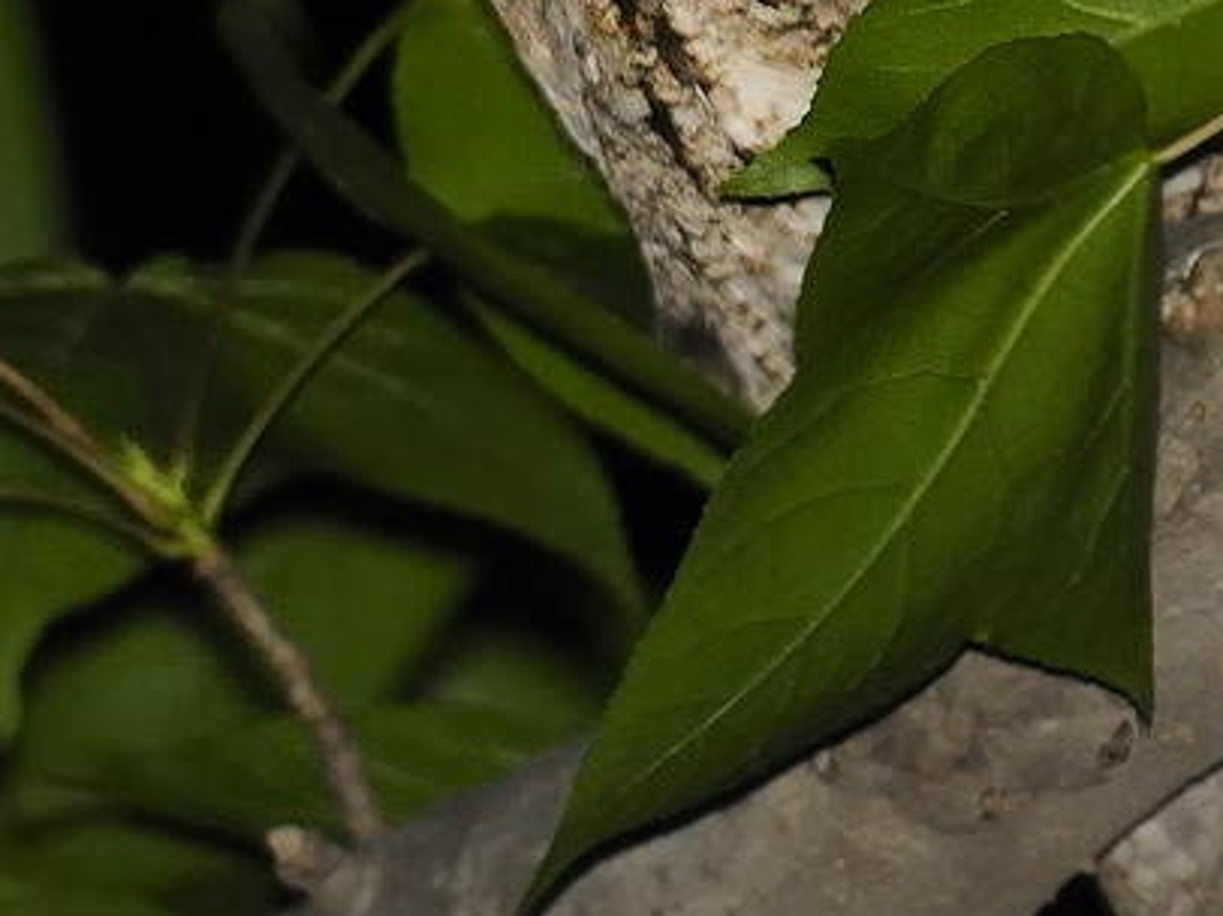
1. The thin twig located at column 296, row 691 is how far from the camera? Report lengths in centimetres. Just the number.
56.9
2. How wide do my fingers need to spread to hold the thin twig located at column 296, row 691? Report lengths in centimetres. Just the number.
0.4
